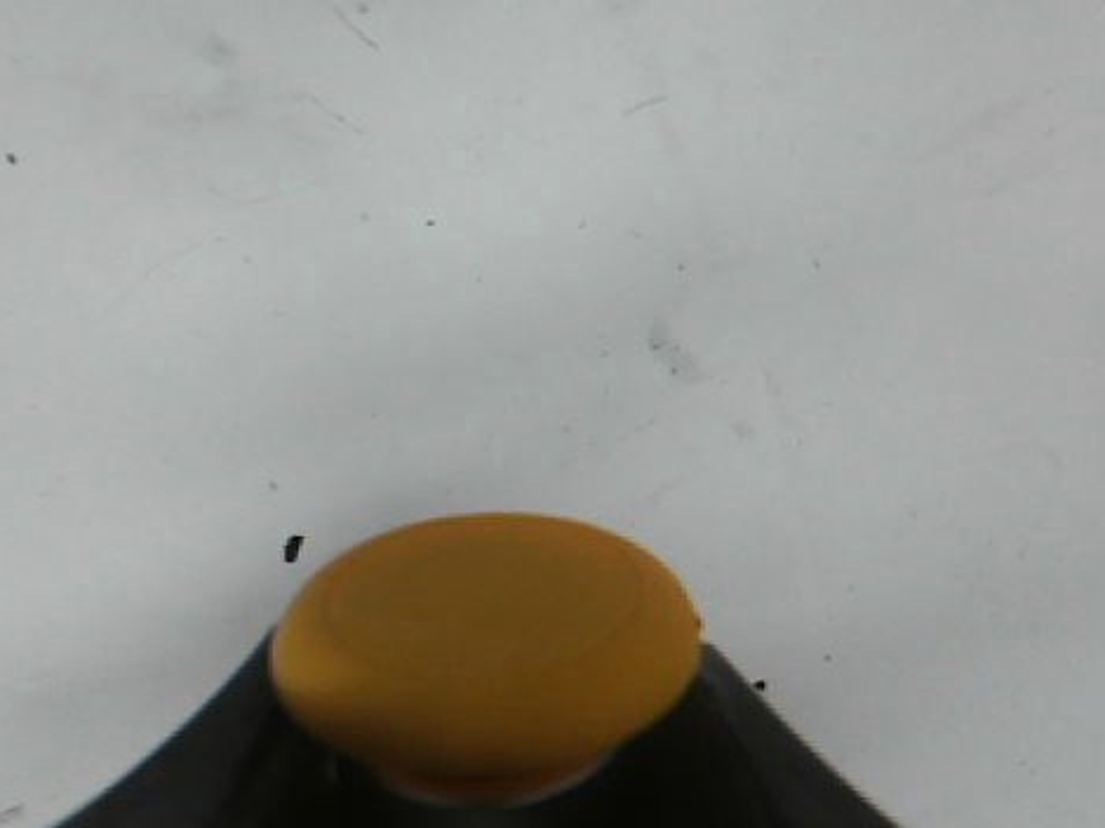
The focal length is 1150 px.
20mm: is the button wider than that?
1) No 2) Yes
2)
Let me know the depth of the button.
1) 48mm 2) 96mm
2)
